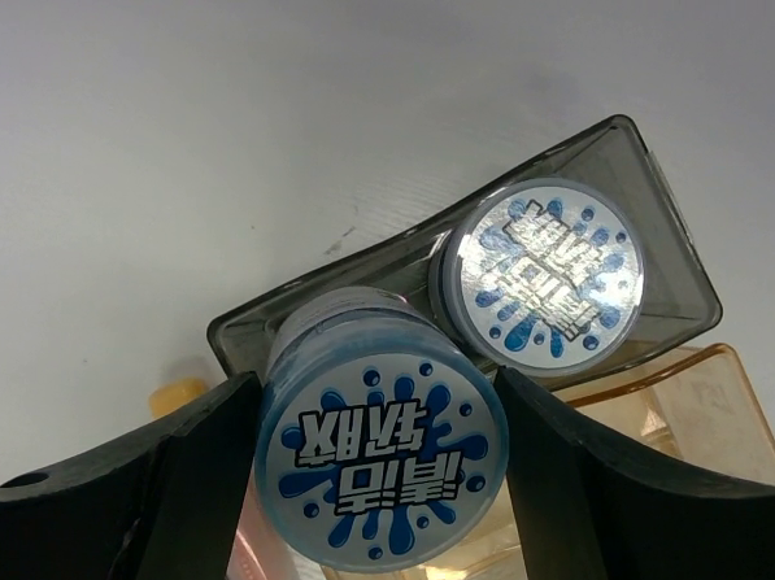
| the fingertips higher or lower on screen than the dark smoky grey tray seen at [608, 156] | lower |
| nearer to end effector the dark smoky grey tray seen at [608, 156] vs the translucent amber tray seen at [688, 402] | dark smoky grey tray |
